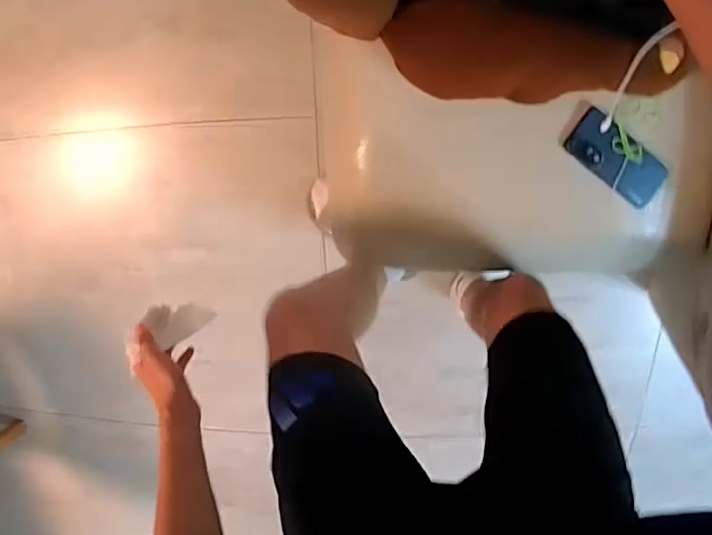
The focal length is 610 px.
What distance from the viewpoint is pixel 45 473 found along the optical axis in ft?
5.419

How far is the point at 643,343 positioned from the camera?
1306 millimetres

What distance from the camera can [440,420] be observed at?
4.568ft

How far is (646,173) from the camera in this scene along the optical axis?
820 millimetres

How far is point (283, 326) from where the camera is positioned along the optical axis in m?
0.772

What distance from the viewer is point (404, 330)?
1.283 meters

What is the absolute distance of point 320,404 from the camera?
66.7 cm

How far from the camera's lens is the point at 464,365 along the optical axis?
136.5cm

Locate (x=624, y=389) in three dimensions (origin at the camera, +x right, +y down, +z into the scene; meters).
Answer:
(0.648, 0.294, 1.348)

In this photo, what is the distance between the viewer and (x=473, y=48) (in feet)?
2.330

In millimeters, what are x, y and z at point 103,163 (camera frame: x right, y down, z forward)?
(-550, -226, 1235)

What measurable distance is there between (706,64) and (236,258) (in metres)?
1.063

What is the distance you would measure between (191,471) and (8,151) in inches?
41.28

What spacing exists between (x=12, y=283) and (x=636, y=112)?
1.437 m

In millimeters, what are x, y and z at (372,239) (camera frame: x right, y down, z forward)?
(26, -44, 955)
